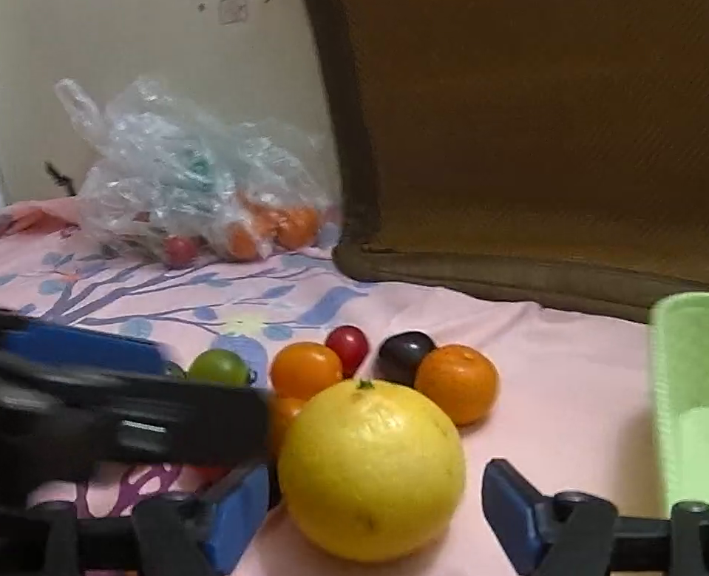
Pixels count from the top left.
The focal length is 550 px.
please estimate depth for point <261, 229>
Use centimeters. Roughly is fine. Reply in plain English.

The depth of point <261, 229> is 44 centimeters.

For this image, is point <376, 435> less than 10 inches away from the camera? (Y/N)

Y.

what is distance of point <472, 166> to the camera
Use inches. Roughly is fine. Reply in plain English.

The depth of point <472, 166> is 15 inches.

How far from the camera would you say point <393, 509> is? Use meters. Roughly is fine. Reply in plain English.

Point <393, 509> sits 0.15 meters from the camera.

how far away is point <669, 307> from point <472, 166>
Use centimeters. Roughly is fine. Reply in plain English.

The straight-line distance between point <472, 166> and point <669, 307> is 22 centimeters.

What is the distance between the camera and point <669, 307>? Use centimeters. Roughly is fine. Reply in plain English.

The range from the camera to point <669, 307> is 20 centimeters.

